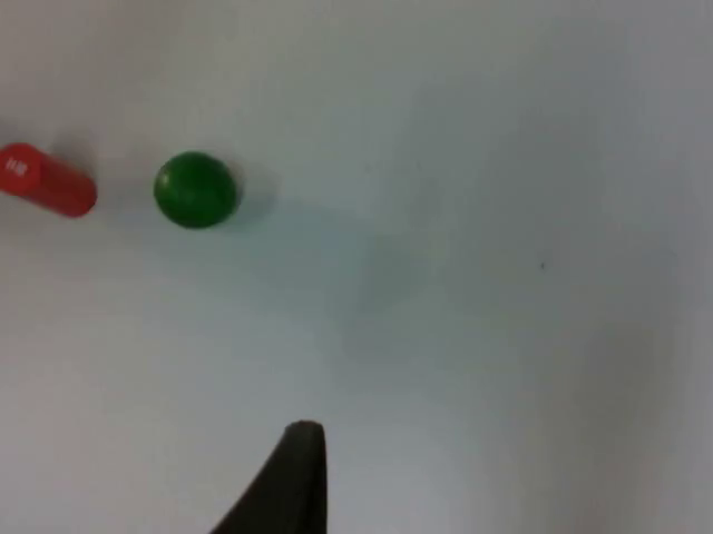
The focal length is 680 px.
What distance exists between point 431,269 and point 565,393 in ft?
0.321

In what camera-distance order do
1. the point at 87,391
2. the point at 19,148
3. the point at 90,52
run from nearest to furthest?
the point at 19,148, the point at 87,391, the point at 90,52

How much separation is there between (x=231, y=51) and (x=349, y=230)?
5.36 inches

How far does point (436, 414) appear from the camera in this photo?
1.216 feet

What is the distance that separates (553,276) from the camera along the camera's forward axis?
0.376 m

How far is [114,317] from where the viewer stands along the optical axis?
0.399m

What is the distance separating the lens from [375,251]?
0.388 m

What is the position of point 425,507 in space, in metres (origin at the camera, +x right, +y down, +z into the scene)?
(0.037, 0.118, 0.364)

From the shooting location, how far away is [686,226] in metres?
0.373

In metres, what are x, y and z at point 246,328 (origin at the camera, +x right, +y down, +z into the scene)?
(-0.062, 0.024, 0.389)

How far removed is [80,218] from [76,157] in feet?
0.128

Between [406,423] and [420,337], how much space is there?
0.048 meters

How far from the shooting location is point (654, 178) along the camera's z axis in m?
0.379

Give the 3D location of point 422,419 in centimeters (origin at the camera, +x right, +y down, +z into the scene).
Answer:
(3.7, 7.3, 37.1)

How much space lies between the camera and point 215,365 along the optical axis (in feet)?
1.272

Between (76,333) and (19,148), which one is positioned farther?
(76,333)

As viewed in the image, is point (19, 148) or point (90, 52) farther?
point (90, 52)

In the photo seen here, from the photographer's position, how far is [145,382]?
0.390m

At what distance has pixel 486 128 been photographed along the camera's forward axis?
0.394 meters

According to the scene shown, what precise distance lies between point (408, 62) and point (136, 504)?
0.298 m

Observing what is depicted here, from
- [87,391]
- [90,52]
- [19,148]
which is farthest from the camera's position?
[90,52]

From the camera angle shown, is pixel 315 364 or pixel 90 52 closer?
pixel 315 364

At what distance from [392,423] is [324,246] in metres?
0.108
